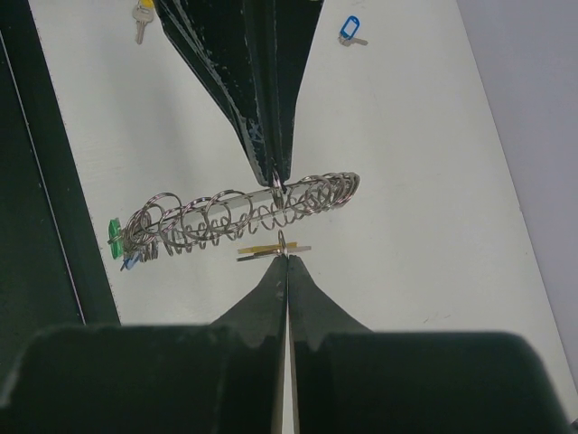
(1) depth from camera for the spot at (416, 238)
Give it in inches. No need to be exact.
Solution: 23 inches.
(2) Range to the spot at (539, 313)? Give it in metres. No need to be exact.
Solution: About 0.65 metres from the camera.
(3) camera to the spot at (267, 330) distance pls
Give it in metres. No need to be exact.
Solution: The depth is 0.07 metres.
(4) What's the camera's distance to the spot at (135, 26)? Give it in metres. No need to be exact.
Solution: Somewhere near 0.45 metres.
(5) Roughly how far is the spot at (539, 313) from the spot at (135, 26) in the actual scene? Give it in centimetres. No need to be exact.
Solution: The distance is about 82 centimetres.
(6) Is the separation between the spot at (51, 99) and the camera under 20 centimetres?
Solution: No
